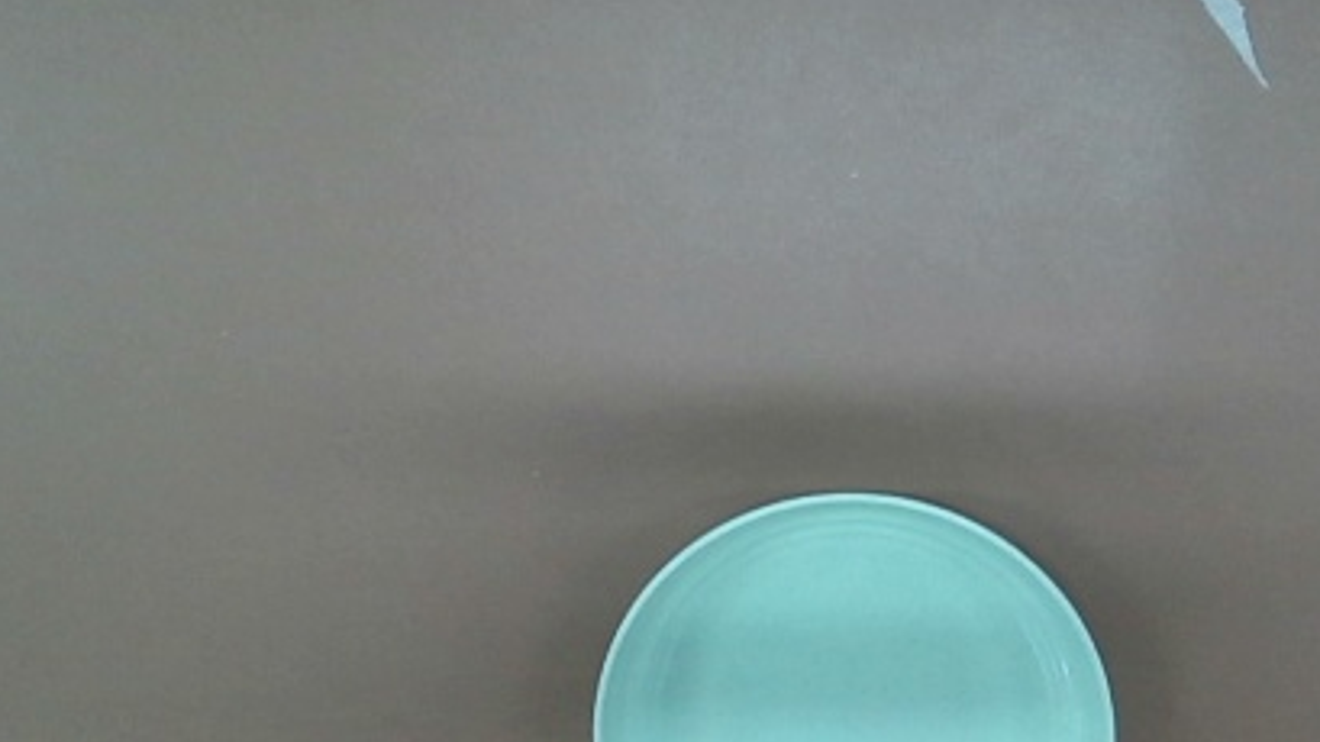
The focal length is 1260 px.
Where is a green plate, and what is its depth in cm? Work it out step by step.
Location: (856, 701)
Edge pixels: (595, 738), (1111, 738)
Apparent size = 1111 - 595 = 516 px
Physical size ≈ 19.7 cm
Depth = focal length · physical size / apparent size = 1260 · 19.7 / 516 = 48.1 cm
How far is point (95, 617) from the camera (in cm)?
50.7
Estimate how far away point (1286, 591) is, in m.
0.482
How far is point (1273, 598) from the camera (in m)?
0.483
